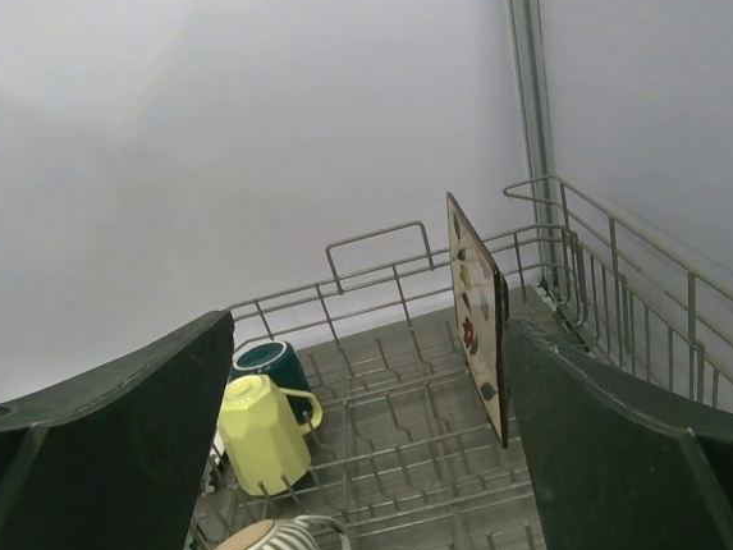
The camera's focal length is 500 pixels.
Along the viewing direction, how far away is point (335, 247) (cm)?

80.9 centimetres.

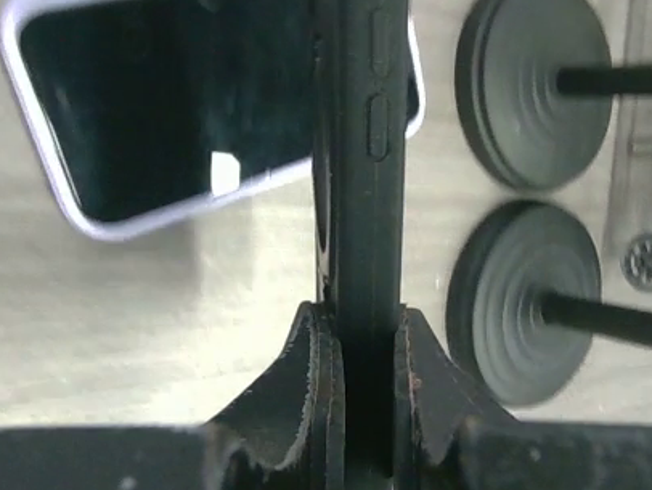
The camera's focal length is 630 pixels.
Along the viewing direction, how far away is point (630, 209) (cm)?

38.7 centimetres.

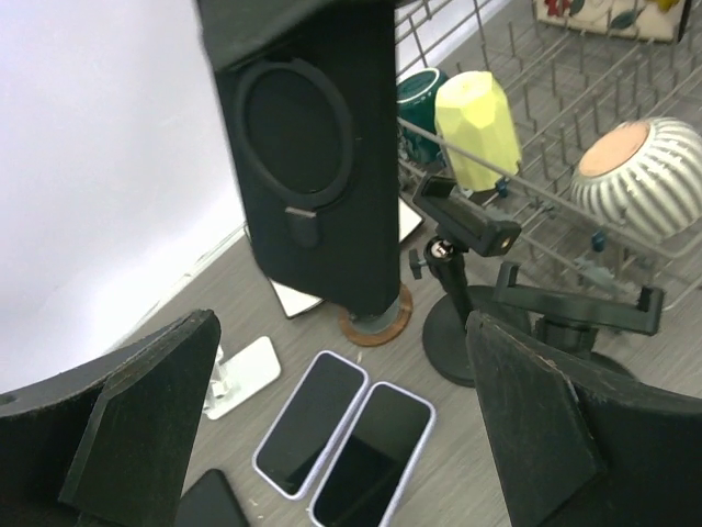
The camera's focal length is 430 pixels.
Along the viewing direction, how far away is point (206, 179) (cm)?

67.5 centimetres.

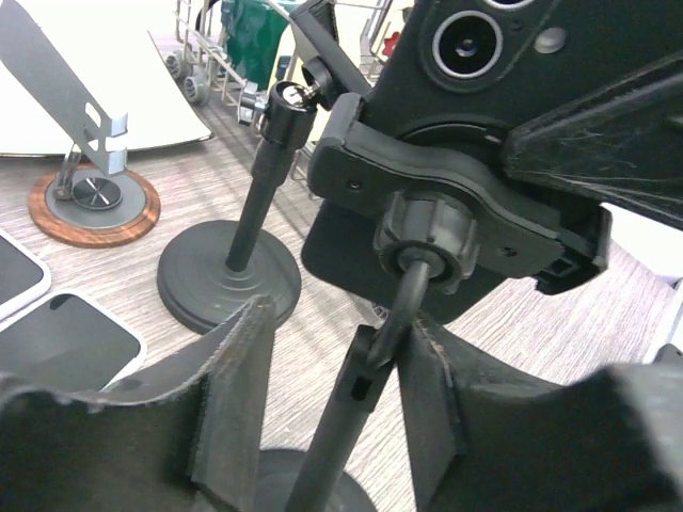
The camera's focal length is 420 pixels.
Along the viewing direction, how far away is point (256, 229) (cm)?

29.1 centimetres.

